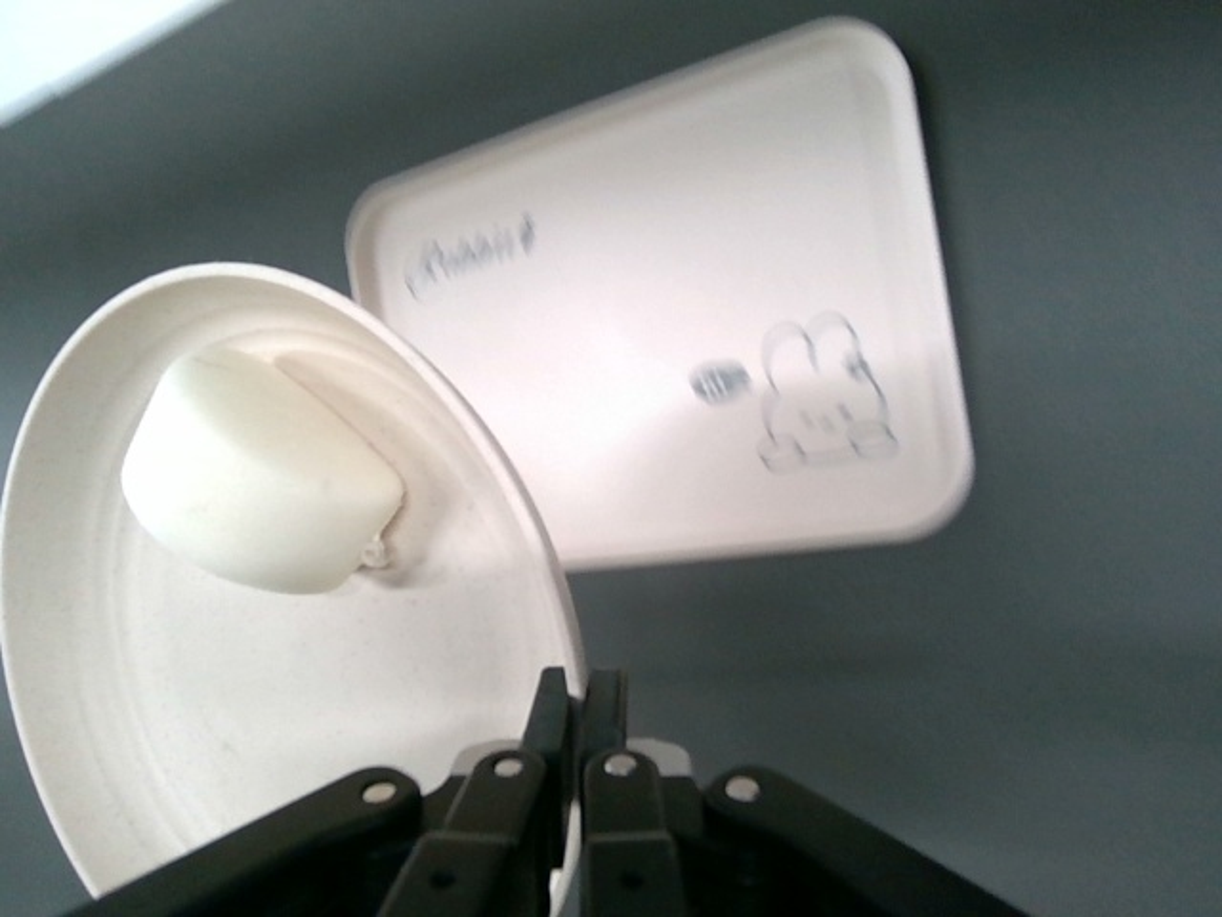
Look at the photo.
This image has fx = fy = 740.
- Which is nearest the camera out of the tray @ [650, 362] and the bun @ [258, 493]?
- The bun is nearer the lens.
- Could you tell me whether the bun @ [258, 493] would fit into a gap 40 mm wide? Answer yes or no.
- no
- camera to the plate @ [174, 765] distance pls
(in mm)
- About 219 mm from the camera.
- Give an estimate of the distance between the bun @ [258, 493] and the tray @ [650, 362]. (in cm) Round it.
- roughly 22 cm
